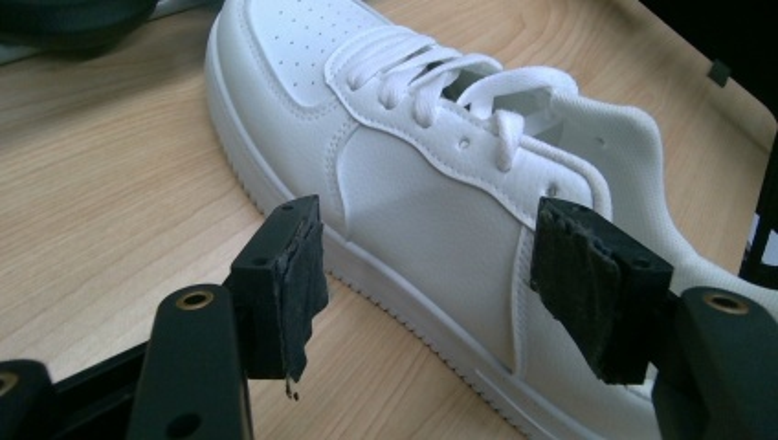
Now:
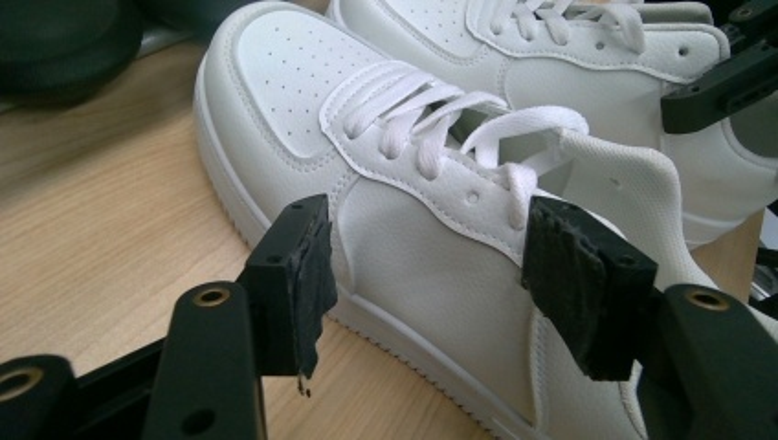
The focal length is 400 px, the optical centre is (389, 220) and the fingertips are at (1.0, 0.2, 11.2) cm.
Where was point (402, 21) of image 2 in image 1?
out of view
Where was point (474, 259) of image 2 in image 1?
[463, 202]
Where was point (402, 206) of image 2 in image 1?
[398, 152]
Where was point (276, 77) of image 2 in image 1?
[285, 34]
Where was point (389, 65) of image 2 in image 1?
[393, 29]
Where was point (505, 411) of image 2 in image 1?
[486, 358]
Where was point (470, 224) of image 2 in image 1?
[460, 168]
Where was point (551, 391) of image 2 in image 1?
[530, 331]
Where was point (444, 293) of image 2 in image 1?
[432, 238]
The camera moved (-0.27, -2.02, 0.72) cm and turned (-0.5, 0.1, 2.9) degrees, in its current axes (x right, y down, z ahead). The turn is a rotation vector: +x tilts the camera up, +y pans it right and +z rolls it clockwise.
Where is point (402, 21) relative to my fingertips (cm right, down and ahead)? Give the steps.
In image 1: out of view, so can't triangulate
Depth ~ 20.6 cm
Right of the camera = (x - centre x) * depth / focal length = (402 - 389) * 20.6 / 400 = 0.7 cm
Down from the camera = (y - centre y) * depth / focal length = (21 - 220) * 20.6 / 400 = -10.2 cm
From the fingertips = (right, down, depth) - fingertips = (0.7, -10.2, 20.6) - (1.0, 0.2, 11.2) = (-0.3, -10.4, 9.4) cm
Between the fingers? no
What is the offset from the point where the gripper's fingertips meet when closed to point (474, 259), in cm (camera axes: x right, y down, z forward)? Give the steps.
In image 1: (463, 202)
Lens distortion: small
With the camera's turn undone = (463, 202) rotated by (0.5, -0.1, -2.9) degrees = (461, 195)
Disparity in y = 195 - 259 = -64 px
Pixels from centre = 195 - 220 = -25 px
Depth = (focal length * move down - pixels from centre * move ahead) / disparity = (400 * (-2.02) - (-25) * 0.72) / (-64) = (-808 - (-18)) / (-64) = -790 / (-64) = 12.3 cm
Right of the camera = (x - centre x) * depth / focal length = (474 - 389) * 12.3 / 400 = 2.6 cm
Down from the camera = (y - centre y) * depth / focal length = (259 - 220) * 12.3 / 400 = 1.2 cm
From the fingertips = (right, down, depth) - fingertips = (2.6, 1.2, 12.3) - (1.0, 0.2, 11.2) = (1.6, 1.0, 1.1) cm
Between the fingers? maybe
